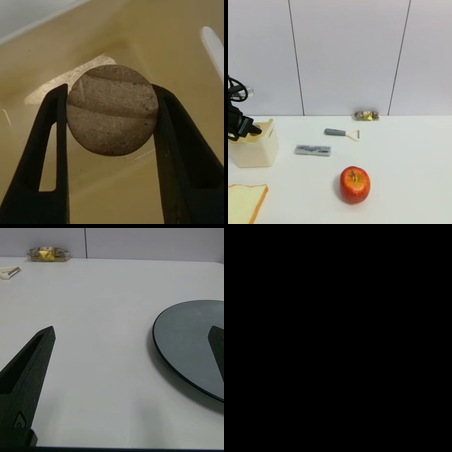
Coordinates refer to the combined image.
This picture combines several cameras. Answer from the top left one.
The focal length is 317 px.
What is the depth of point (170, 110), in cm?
10.8
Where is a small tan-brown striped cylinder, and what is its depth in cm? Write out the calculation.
Location: (112, 110)
Edges: (66, 110), (158, 110)
Span in the image = 158 - 66 = 92 px
Real span ~ 3.2 cm
Depth = focal length * real span / span in the image = 317 * 3.2 / 92 = 11.0 cm
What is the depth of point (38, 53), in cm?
15.9
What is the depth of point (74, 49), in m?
0.195
